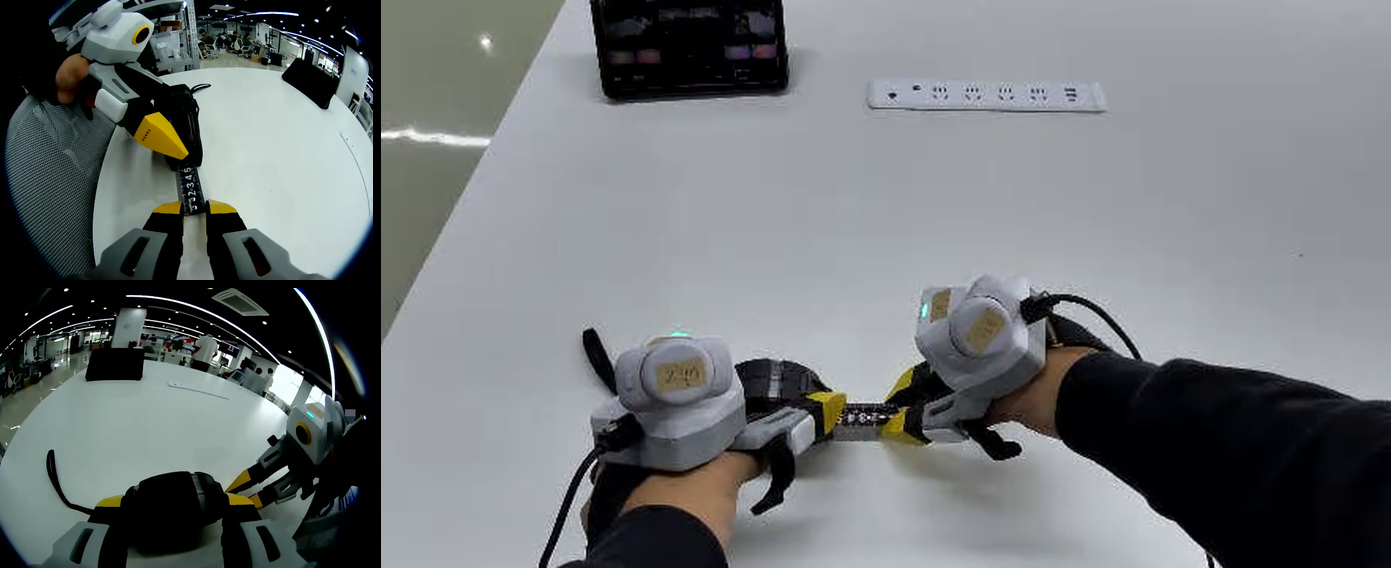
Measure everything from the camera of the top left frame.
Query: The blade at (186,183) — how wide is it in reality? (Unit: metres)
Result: 0.025
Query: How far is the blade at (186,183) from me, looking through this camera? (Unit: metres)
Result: 0.124
